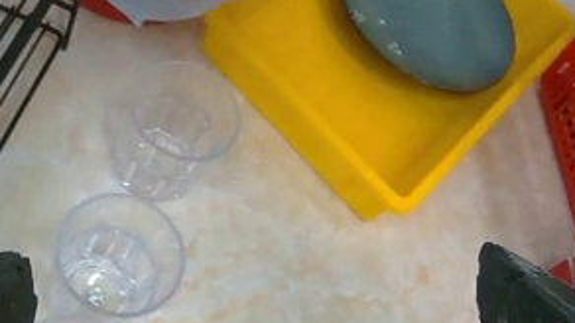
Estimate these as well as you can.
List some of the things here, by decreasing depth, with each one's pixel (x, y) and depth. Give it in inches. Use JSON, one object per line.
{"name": "clear plastic cup", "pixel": [176, 119], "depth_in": 25.7}
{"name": "clear plastic cup", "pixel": [119, 255], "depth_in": 22.7}

